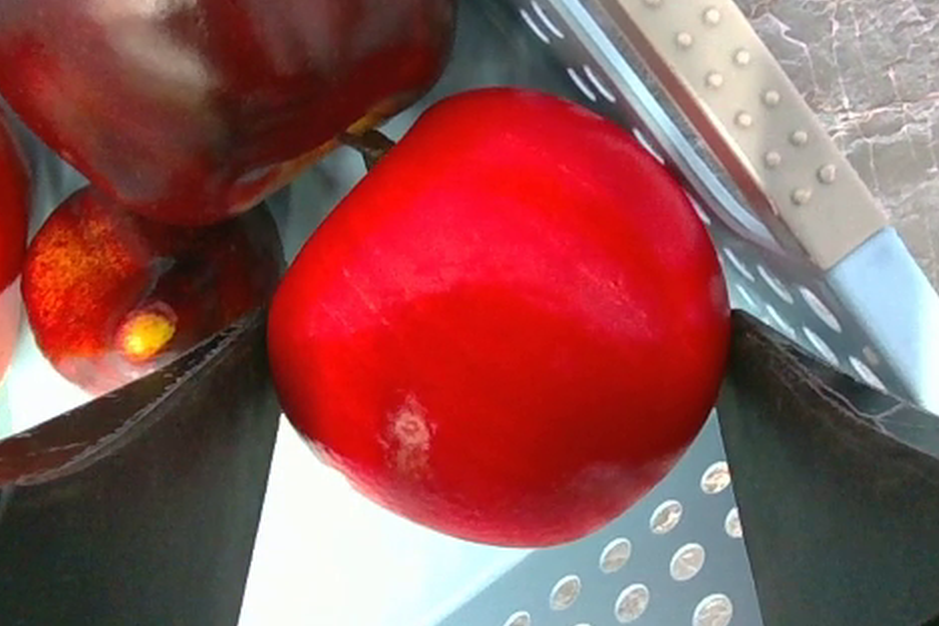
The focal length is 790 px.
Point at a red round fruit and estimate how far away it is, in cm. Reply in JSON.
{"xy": [498, 328], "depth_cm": 11.0}
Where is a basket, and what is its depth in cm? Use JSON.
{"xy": [374, 610], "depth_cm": 20.1}
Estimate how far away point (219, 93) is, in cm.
11.2
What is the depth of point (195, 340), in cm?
13.9
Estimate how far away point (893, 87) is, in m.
0.184
